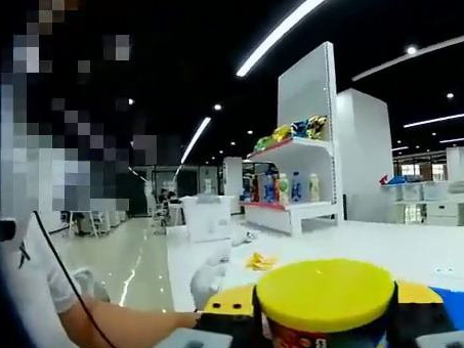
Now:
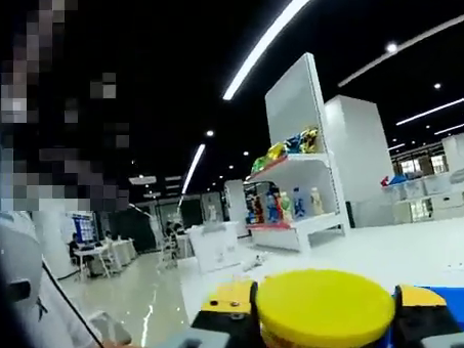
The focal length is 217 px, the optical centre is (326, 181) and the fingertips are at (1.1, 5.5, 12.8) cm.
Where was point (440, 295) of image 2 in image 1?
[437, 292]
